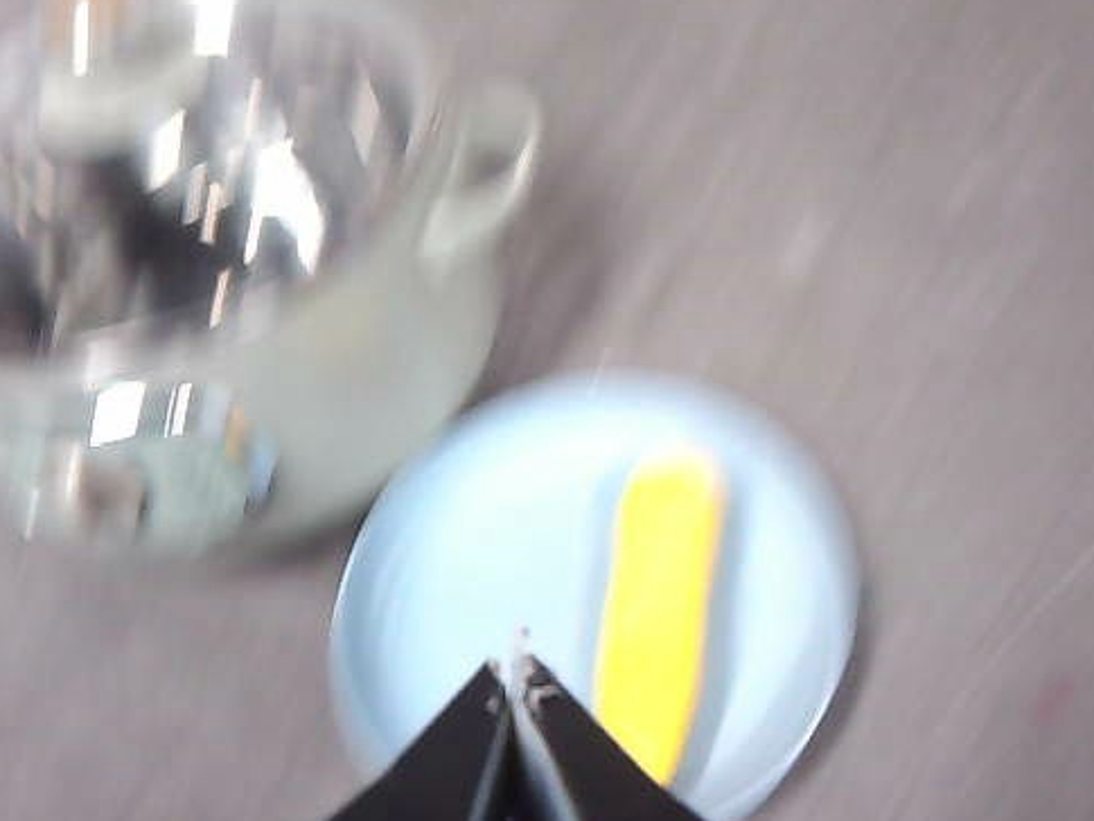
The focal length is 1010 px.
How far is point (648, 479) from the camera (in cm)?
40.2
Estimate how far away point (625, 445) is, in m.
0.451
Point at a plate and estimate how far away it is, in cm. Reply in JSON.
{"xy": [477, 560], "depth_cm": 43.5}
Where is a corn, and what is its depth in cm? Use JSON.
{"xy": [657, 583], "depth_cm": 37.7}
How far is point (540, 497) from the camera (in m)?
0.449
